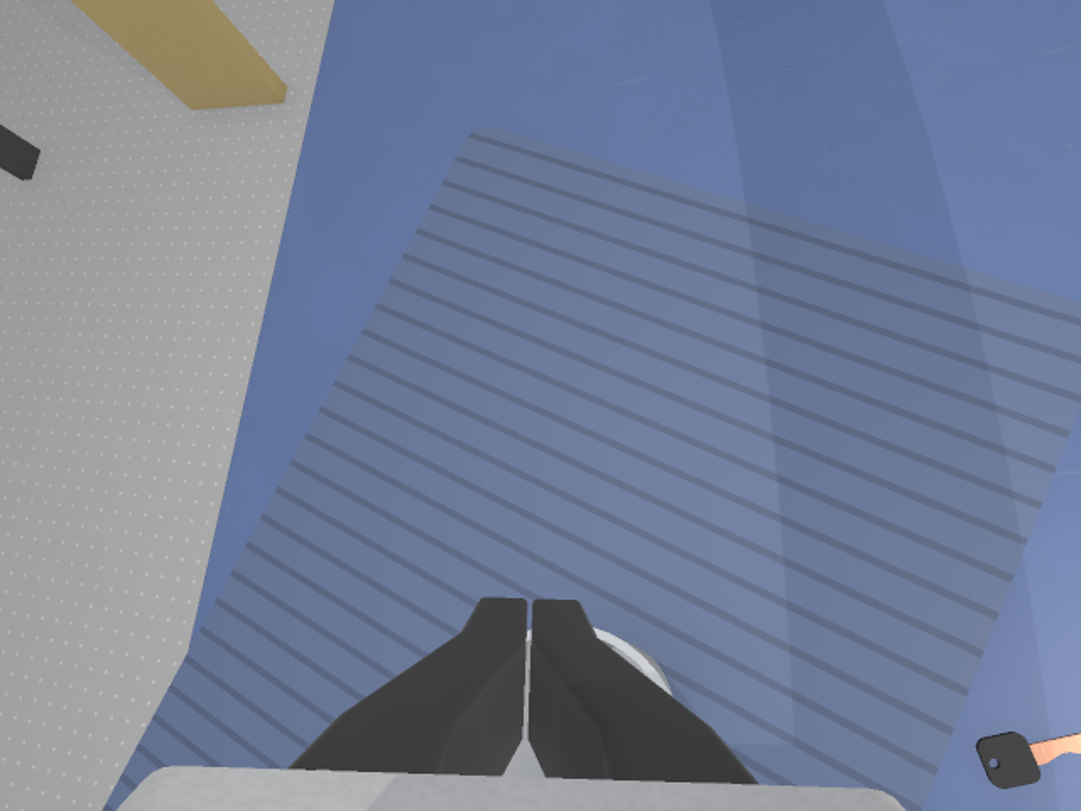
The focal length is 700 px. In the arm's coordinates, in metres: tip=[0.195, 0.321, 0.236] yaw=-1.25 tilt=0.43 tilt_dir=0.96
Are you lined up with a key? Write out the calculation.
Key: at (1021, 757)
Where the gripper would land: (650, 614)
Gap right in the picture ≈ 0.148 m
Gap up in the picture ≈ -0.050 m
Picture right, in the arm's axes = (cos(yaw), sin(yaw)) = (cos(-1.25), sin(-1.25)) = (0.315, -0.949)
Picture up, in the arm's axes = (-sin(yaw), cos(yaw)) = (0.949, 0.315)
Move = gap right × picture right + gap up × picture up = 0.148 × (0.315, -0.949) + (-0.050) × (0.949, 0.315) = (-0.001, -0.156) m
New position = tip + move = (0.195, 0.321) + (-0.001, -0.156) = (0.194, 0.165) m
Length of the move = √((-0.001)² + (-0.156)²) = 0.156 m
Lined up (within 0.02 m)? 0.156 ≥ 0.02, so no
